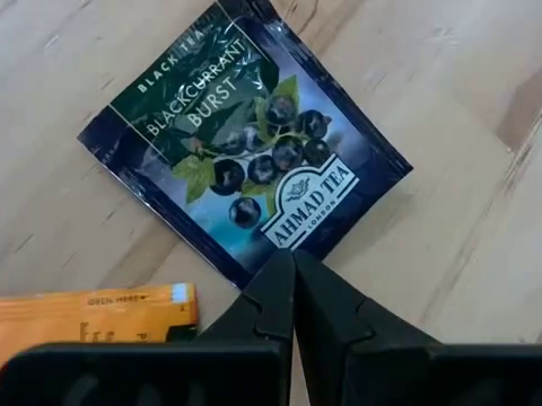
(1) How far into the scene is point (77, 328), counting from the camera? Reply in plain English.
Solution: About 8.8 centimetres.
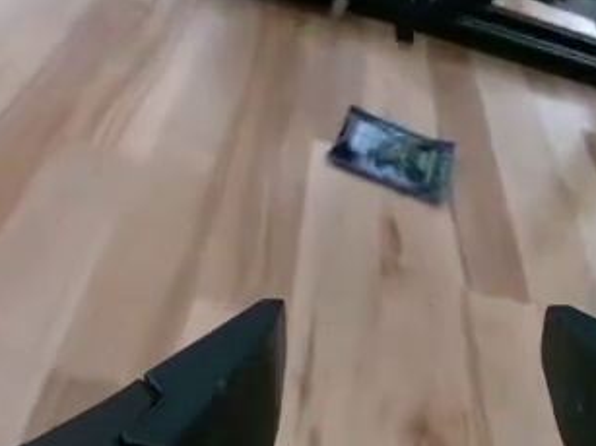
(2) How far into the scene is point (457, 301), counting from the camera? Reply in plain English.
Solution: About 32.7 centimetres.
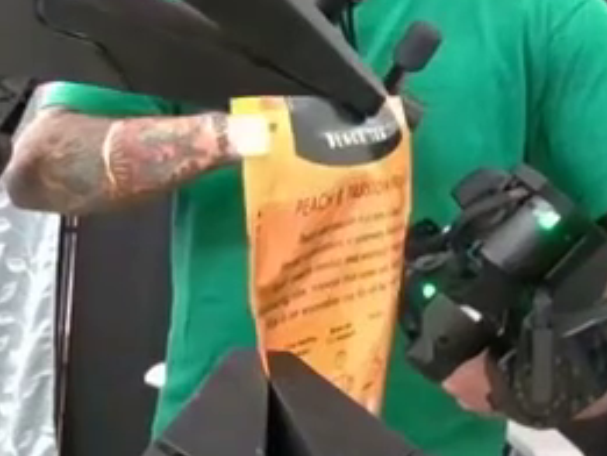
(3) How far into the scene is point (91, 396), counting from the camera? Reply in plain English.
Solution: About 230.5 centimetres.
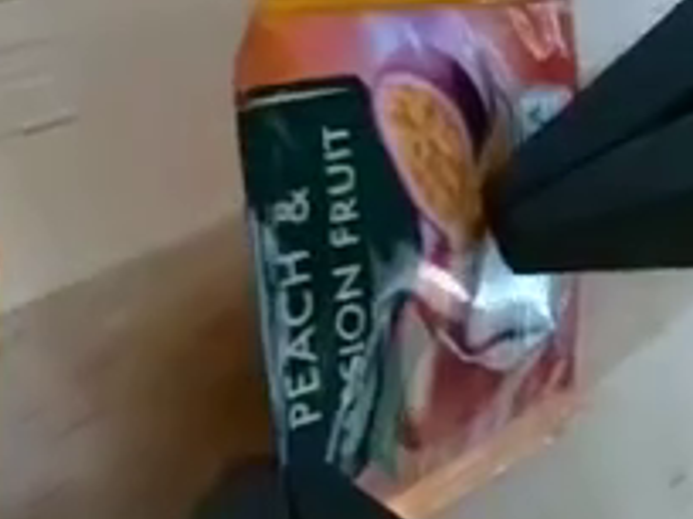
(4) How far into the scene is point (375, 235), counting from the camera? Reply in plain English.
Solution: About 11.4 centimetres.
